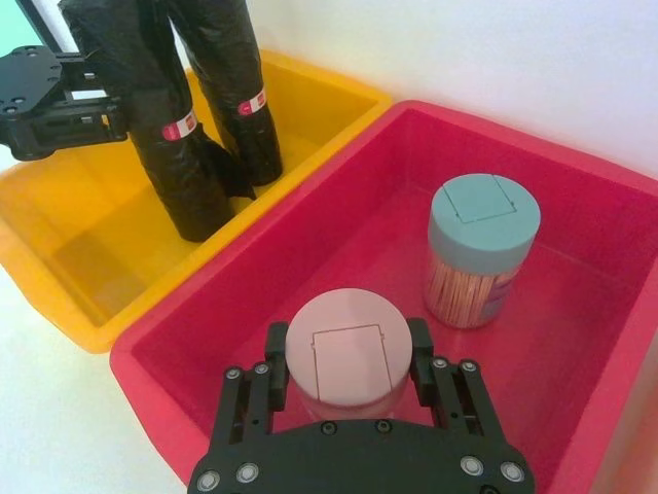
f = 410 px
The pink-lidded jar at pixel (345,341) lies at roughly 151 mm from the camera.
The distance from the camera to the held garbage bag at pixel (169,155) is 237 mm.
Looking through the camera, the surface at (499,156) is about 242 mm away.
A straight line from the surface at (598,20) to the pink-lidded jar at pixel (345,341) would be 197 mm long.
